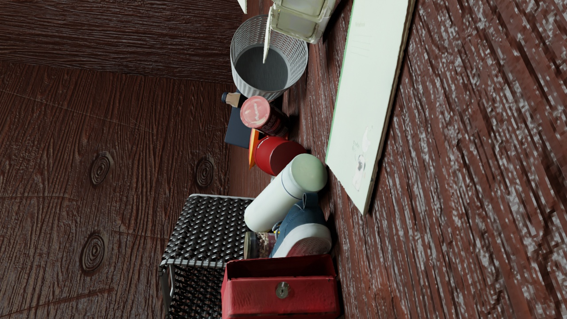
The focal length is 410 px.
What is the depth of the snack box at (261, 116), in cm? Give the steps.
Edge pixels: (240, 107), (289, 126)
True size parallel to the image plane: about 11.9 cm
Apparent size = sqrt((289 - 240)^2 + (126 - 107)^2) = 53 px
Depth = focal length * true size / apparent size = 410 * 11.9 / 53 = 92.1 cm
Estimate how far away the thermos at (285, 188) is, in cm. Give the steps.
Edge pixels: (320, 160), (250, 230)
True size parallel to the image plane: about 17.4 cm
Apparent size = sqrt((320 - 250)^2 + (230 - 160)^2) = 99 px
Depth = focal length * true size / apparent size = 410 * 17.4 / 99 = 72.1 cm
